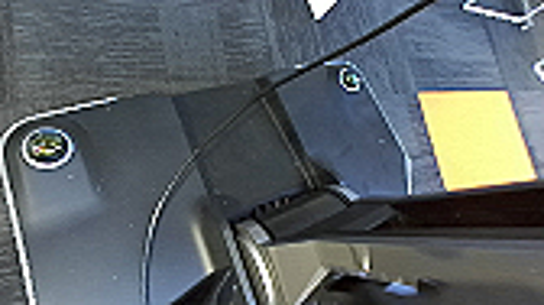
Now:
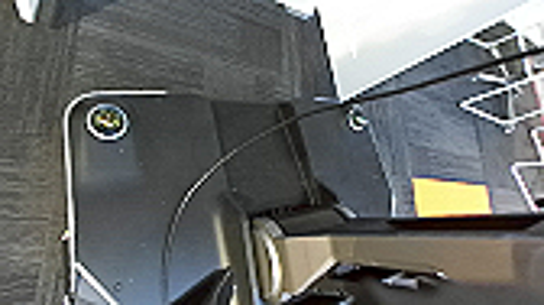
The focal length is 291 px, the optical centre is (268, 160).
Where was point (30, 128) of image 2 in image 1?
out of view
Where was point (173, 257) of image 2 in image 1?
[151, 286]
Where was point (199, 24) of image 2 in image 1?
[158, 2]
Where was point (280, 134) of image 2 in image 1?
[261, 113]
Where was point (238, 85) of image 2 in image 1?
[215, 63]
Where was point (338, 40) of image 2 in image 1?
out of view
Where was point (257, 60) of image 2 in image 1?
[232, 29]
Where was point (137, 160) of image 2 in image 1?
[92, 184]
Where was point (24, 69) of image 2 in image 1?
out of view
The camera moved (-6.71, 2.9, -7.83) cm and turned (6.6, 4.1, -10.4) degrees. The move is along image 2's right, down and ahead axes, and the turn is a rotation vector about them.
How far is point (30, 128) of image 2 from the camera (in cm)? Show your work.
Match in image 1: out of view, so can't triangulate
Depth by eye: about 60.1 cm
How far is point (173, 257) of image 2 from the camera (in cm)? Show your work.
Match in image 1: (151, 286)
Lens distortion: small
With the camera's turn undone = (151, 286) rotated by (-6.6, -4.1, 10.4) degrees = (92, 305)
Shift in x = 92 - 173 = -81 px
Pixels from centre = 92 - 268 = -176 px
Depth = (focal length * move right - pixels from centre * move ahead) / shift = (291 * (-6.71) - (-176) * (-7.83)) / (-81) = (-1952.61 - 1378.08) / (-81) = -3330.69 / (-81) = 41.1 cm
